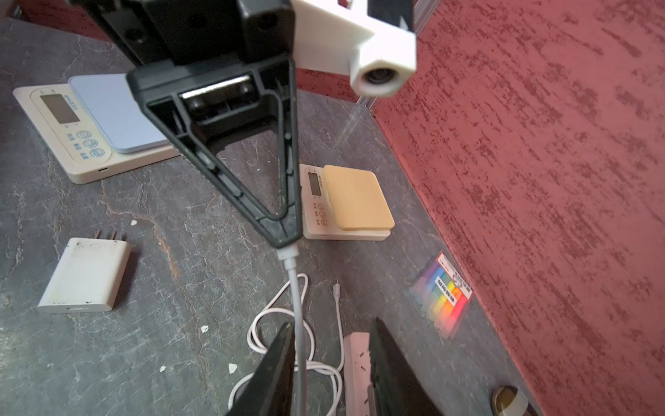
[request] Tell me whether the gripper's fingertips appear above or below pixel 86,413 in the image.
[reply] Above
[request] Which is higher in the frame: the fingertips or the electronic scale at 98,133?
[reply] The electronic scale at 98,133
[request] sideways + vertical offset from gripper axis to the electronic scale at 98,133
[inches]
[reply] Left 11.3 in, up 1.2 in
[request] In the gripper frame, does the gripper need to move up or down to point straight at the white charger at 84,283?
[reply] Down
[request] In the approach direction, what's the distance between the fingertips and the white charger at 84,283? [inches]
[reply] Roughly 3.7 in
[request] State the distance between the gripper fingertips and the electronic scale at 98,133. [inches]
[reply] Roughly 14.5 in
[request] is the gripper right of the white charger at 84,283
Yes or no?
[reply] Yes
